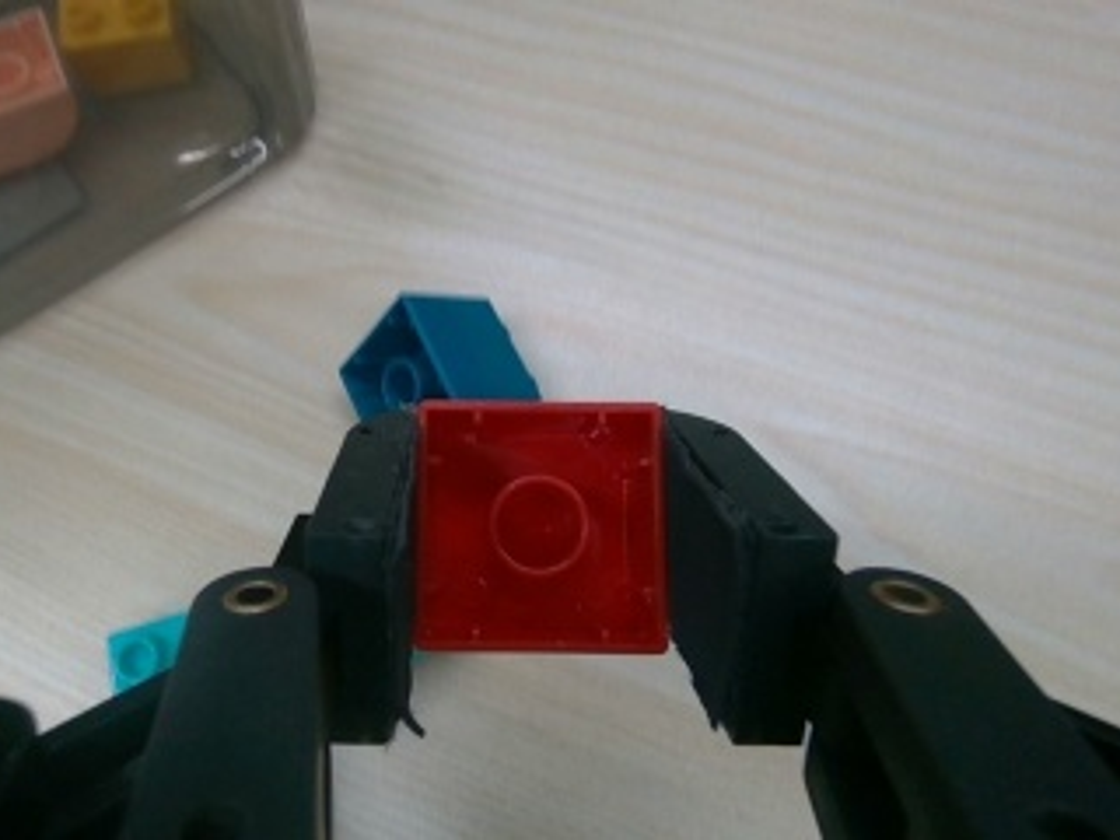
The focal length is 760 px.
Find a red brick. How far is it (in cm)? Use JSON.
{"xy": [537, 526], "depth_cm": 9.3}
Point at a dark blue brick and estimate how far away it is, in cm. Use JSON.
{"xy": [439, 351], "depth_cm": 17.0}
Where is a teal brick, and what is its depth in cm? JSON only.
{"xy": [148, 649], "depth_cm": 15.8}
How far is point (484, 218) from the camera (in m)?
0.216
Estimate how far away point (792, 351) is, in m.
0.198
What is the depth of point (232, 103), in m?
0.232
